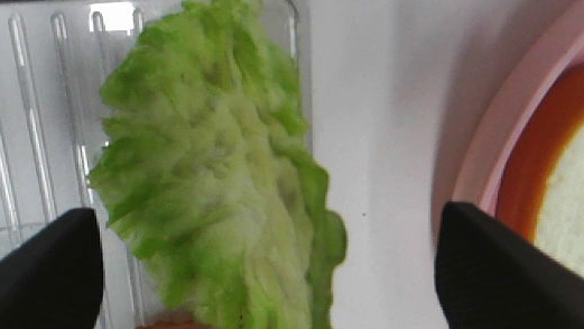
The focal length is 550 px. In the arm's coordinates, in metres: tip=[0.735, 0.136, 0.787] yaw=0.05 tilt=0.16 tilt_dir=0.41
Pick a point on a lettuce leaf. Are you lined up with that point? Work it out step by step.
Lettuce leaf: pixel (213, 180)
Going straight down, the gripper lands at: (255, 203)
Gap right in the picture ≈ -0.008 m
Gap up in the picture ≈ -0.004 m
Picture right, in the arm's axes = (cos(yaw), sin(yaw)) = (cos(0.05), sin(0.05)) = (0.999, 0.050)
Picture up, in the arm's axes = (-sin(yaw), cos(yaw)) = (-0.050, 0.999)
Move = gap right × picture right + gap up × picture up = -0.008 × (0.999, 0.050) + (-0.004) × (-0.050, 0.999) = (-0.008, -0.004) m
Target = tip + move = (0.735, 0.136) + (-0.008, -0.004) = (0.727, 0.132) m
Distance to move = √((-0.008)² + (-0.004)²) = 0.009 m
Lined up (within 0.02 m)? 0.009 < 0.02, so yes
